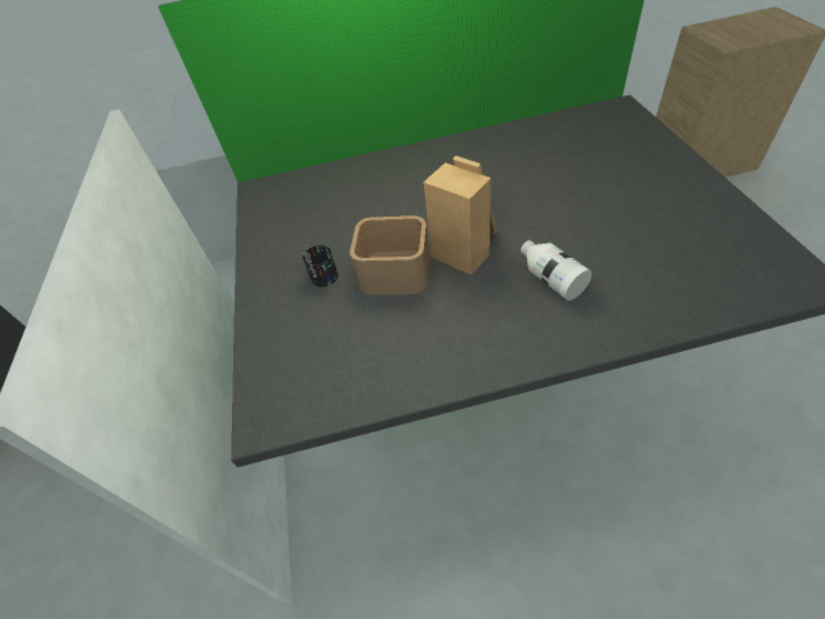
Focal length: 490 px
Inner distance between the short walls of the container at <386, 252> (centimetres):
12.3 centimetres
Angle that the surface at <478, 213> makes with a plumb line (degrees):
0°
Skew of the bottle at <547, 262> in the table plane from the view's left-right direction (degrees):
55°
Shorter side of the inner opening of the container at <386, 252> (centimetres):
10.7 centimetres
